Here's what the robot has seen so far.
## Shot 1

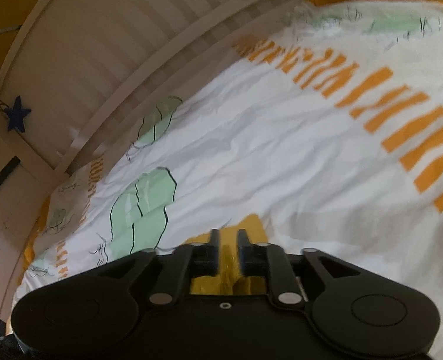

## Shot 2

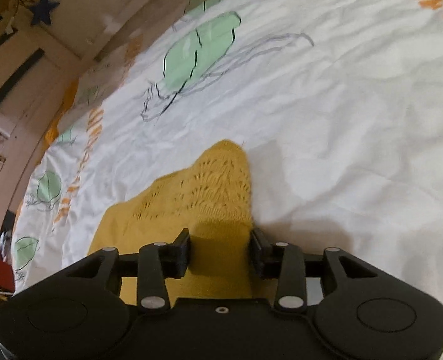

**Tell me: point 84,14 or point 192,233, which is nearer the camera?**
point 192,233

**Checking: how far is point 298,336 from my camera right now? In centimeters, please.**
4.4 cm

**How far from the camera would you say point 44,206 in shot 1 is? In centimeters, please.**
91.2 cm

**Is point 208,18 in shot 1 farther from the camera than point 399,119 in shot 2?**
yes

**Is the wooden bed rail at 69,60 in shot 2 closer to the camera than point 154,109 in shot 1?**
no

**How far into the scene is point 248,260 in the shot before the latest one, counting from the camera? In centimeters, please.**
9.4 cm

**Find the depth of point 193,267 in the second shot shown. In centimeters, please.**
11.9 cm

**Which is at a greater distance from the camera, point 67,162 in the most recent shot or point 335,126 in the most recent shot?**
point 67,162 in the most recent shot

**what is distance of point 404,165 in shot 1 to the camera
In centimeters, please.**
13.1 cm

